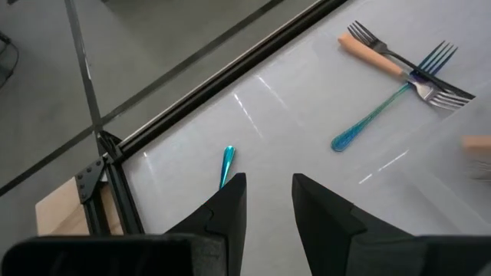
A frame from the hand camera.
- jaws left of the teal handle located at (x=340, y=142)? Yes or no?
- yes
- gripper close to the blue fork located at (x=433, y=61): should it move right or left to line up?
- right
- To open up space between the gripper and the black fork located at (x=360, y=33), which way should the gripper move sideways?
- left
- The blue fork located at (x=433, y=61) is the goal: which vertical direction on screen gets the teal handle located at (x=340, y=142) there?
- up
- Is the orange handle located at (x=354, y=46) located left of the jaws in this frame? Yes or no?
- no
- To land on the teal handle located at (x=340, y=142), should the black fork located at (x=360, y=33) move up or down on screen?
- down
